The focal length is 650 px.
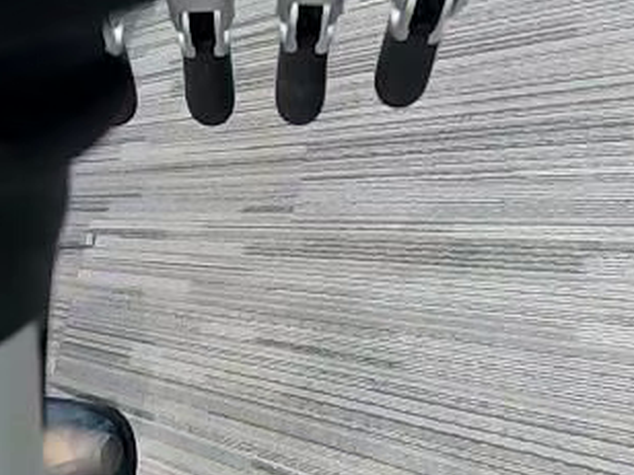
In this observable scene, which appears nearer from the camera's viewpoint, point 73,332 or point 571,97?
point 571,97

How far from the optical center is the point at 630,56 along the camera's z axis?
670mm

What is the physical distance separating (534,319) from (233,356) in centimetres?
35.1

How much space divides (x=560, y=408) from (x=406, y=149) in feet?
1.01

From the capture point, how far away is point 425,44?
0.17 m

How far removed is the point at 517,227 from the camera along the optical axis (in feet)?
2.25

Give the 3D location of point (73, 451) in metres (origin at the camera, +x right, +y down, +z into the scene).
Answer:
(-0.322, 0.290, 0.816)

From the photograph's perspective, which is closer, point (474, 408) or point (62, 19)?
point (62, 19)

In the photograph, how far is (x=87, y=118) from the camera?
65mm

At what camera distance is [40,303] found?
0.07m

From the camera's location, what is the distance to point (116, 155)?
41.27 inches

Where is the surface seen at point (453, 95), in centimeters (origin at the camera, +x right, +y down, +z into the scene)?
(14.5, -15.4, 75.3)

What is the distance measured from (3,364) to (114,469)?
34.08 inches

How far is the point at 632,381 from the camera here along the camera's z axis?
2.003ft

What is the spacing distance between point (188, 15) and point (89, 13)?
0.343 ft

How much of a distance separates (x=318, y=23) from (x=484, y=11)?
64.9cm

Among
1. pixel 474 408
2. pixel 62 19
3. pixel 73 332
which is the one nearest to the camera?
pixel 62 19

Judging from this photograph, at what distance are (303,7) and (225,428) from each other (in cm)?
71.8

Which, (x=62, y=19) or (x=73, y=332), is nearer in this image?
(x=62, y=19)

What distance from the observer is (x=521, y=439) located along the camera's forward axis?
0.64 m

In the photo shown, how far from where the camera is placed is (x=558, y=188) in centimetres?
67.5

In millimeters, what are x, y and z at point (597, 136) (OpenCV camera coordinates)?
(254, -93, 668)

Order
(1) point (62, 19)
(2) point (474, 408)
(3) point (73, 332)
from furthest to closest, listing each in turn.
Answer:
(3) point (73, 332) → (2) point (474, 408) → (1) point (62, 19)
